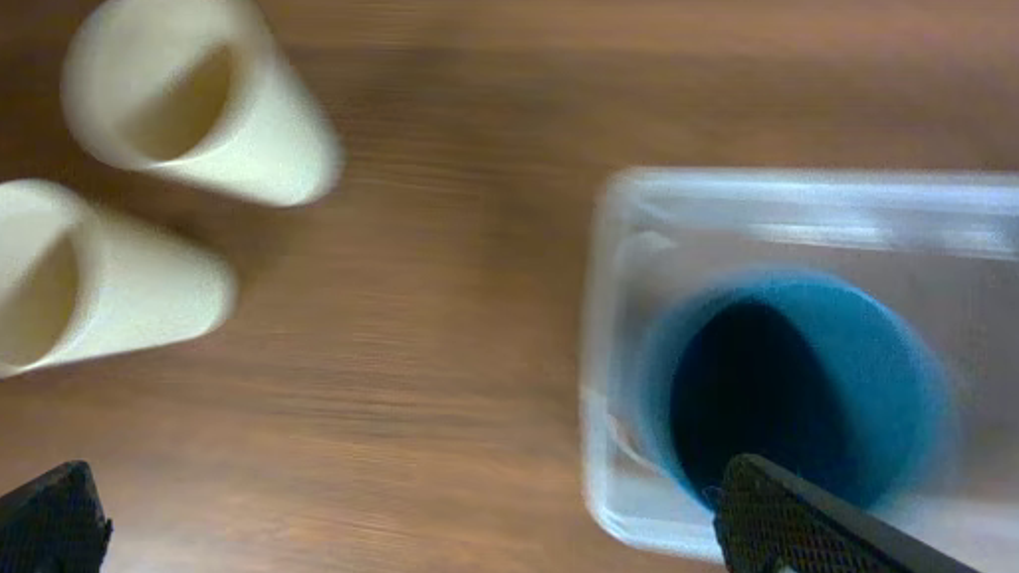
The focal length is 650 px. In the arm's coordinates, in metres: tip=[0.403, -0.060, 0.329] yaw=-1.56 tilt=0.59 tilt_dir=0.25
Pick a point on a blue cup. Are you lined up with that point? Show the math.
Blue cup: pixel (819, 409)
Spot straight below the gripper: (495, 377)
Error right in the image ≈ 0.143 m
Error up in the image ≈ -0.004 m
Image right, in the arm's axes = (cos(yaw), sin(yaw)) = (cos(-1.56), sin(-1.56)) = (0.011, -1.000)
Image up, in the arm's axes = (-sin(yaw), cos(yaw)) = (1.000, 0.011)
Move = error right * image right + error up * image up = 0.143 * (0.011, -1.000) + (-0.004) * (1.000, 0.011) = (-0.002, -0.143) m
New position = tip + move = (0.403, -0.060) + (-0.002, -0.143) = (0.401, -0.203) m
Distance to move = sqrt((-0.002)^2 + (-0.143)^2) = 0.143 m
Lined up (within 0.02 m)? 0.143 >= 0.02, so no
